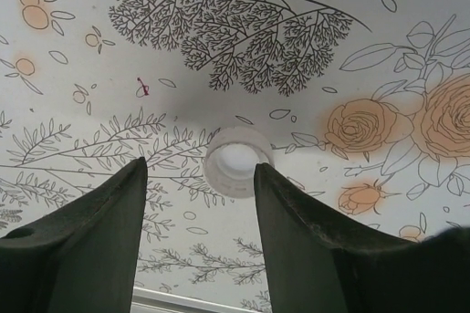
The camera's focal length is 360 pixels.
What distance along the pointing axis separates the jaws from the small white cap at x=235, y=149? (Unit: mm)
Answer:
13 mm
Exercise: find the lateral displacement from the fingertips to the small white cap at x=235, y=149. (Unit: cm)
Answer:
Right by 1.6 cm
